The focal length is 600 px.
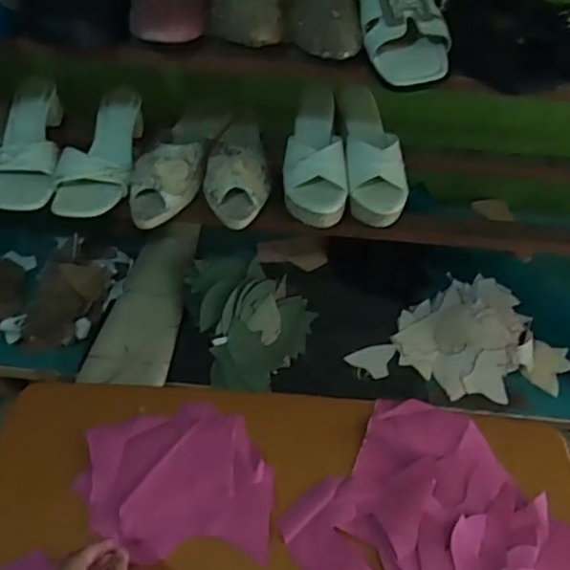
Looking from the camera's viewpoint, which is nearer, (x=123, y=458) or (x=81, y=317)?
(x=123, y=458)

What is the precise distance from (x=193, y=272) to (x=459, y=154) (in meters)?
0.582

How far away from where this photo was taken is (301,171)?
78.1 cm

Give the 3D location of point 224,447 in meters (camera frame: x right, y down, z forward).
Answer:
(-0.076, 0.203, 0.755)

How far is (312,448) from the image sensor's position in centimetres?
76.0

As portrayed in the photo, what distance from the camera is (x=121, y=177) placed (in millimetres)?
801

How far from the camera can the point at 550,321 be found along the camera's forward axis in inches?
42.20

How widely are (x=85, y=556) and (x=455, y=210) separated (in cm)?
94.2

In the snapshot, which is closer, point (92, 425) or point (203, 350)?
point (92, 425)

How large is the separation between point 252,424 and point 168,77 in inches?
25.41

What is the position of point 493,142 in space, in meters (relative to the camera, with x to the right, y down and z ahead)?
(0.394, -0.271, 1.142)

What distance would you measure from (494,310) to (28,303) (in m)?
0.756

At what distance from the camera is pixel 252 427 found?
2.538ft

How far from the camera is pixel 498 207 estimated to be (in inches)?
46.79

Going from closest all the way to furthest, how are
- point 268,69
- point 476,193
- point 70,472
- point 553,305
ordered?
point 268,69
point 70,472
point 553,305
point 476,193

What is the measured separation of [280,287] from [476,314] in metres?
0.316

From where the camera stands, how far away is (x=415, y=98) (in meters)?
1.153

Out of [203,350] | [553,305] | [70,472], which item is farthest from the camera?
[553,305]

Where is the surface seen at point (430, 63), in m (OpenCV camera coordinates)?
(0.151, -0.229, 0.625)

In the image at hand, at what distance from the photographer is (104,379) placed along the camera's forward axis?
2.919ft

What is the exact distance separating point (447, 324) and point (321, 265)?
0.245 meters

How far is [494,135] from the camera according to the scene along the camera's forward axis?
3.725 feet

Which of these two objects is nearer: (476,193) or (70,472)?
(70,472)
